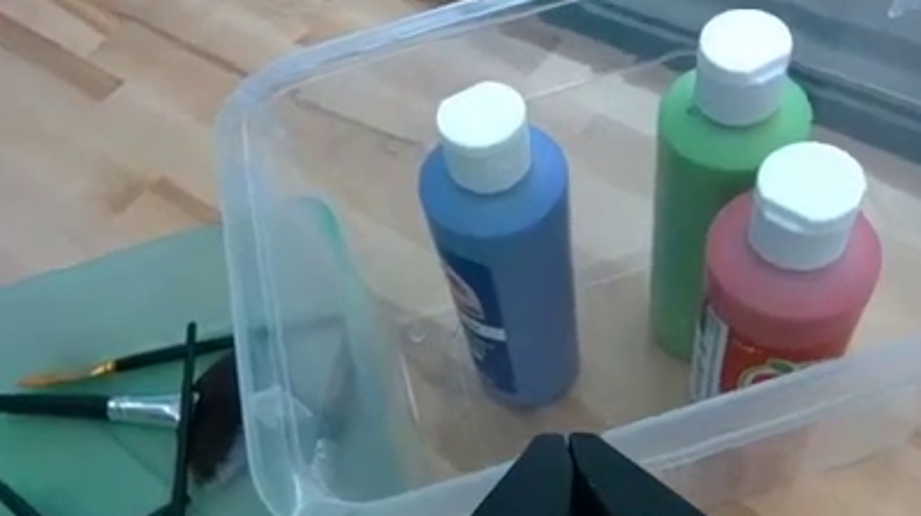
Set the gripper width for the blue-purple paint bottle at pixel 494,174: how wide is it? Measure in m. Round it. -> 0.05
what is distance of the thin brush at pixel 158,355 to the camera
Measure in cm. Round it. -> 39
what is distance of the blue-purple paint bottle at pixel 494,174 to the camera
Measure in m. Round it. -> 0.24
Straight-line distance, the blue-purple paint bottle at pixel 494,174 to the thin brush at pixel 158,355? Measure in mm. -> 243
